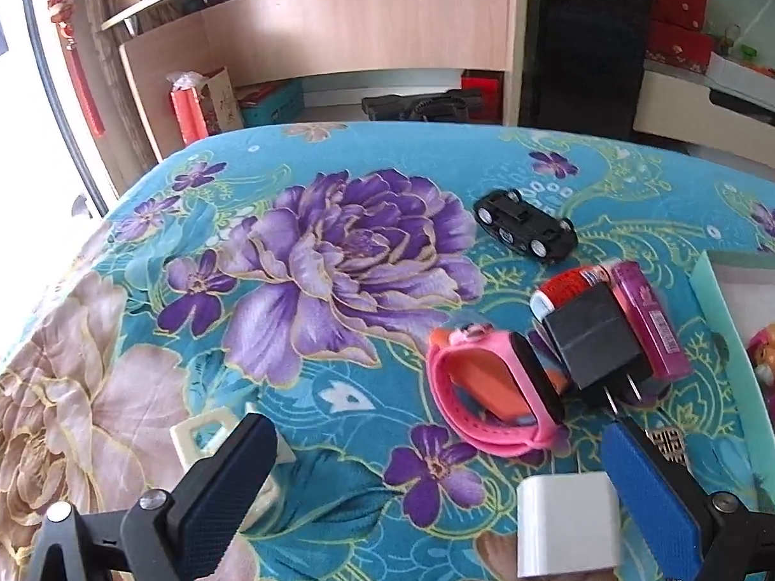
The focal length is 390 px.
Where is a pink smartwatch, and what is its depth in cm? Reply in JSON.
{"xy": [494, 438], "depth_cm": 16.7}
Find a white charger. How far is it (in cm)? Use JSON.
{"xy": [568, 515], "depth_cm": 13.0}
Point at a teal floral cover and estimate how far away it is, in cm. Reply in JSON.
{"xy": [278, 271], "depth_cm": 25.2}
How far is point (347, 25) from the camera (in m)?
1.11
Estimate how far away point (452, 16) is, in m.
1.06
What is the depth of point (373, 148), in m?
0.36
